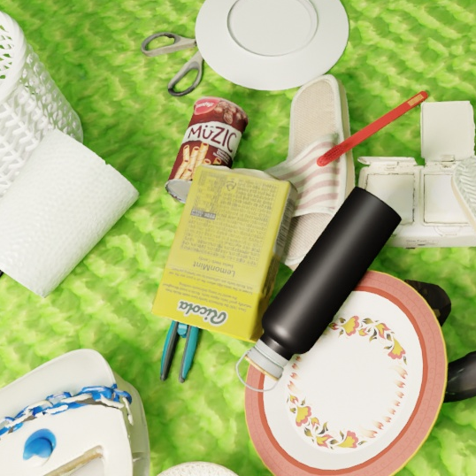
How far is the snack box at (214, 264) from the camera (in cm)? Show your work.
Endpoints: (253, 170), (205, 329)
Real size ≈ 18.3 cm
Size in pixels = √((253 − 205)² + (329 − 170)²) = 166 px
Focal length ≈ 810 px
Depth = focal length × real size ÷ size in pixels = 810 × 18.3 ÷ 166 = 89.3 cm
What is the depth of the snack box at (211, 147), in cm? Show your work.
Endpoints: (220, 98), (183, 202)
Real size ≈ 13.6 cm
Size in pixels = √((220 − 183)² + (202 − 98)²) = 110 px
Depth = focal length × real size ÷ size in pixels = 810 × 13.6 ÷ 110 = 100.1 cm
